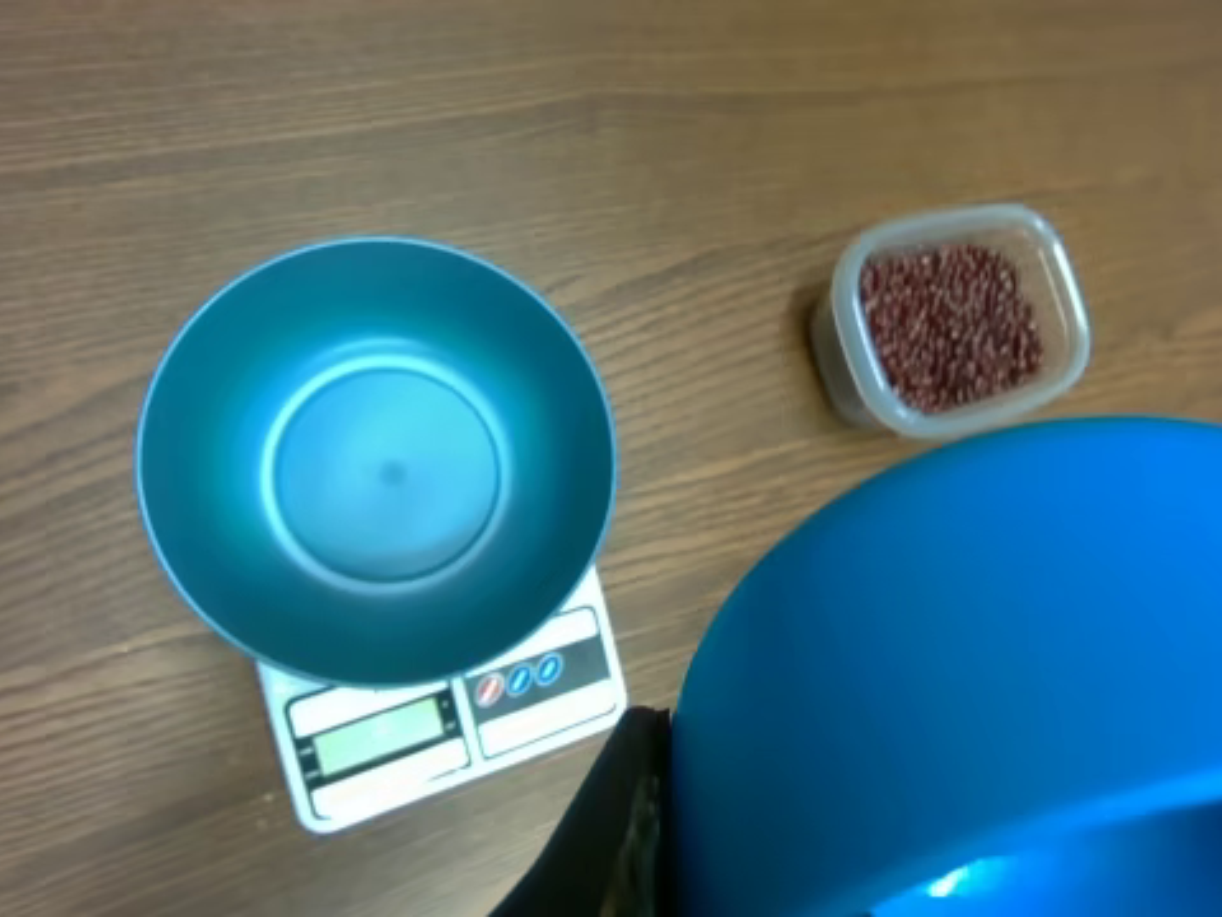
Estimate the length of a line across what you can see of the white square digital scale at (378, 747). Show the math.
Actual span ≈ 15.2 cm
Opposite edges: (280, 753), (615, 655)
Span in pixels = √((615 - 280)² + (753 - 655)²) = 349 px
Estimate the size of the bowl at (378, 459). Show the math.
Actual span ≈ 16.6 cm
Opposite edges: (138, 462), (614, 462)
Span in pixels = 614 - 138 = 476 px
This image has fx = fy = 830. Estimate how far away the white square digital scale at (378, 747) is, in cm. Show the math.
Depth = focal length · actual span / span in pixels = 830 · 15.2 / 349 = 36.1 cm
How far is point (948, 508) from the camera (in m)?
0.077
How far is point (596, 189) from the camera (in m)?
0.459
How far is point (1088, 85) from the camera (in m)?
0.621
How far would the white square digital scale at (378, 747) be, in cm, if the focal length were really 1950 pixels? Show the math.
Depth = focal length · actual span / span in pixels = 1950 · 15.2 / 349 = 84.9 cm
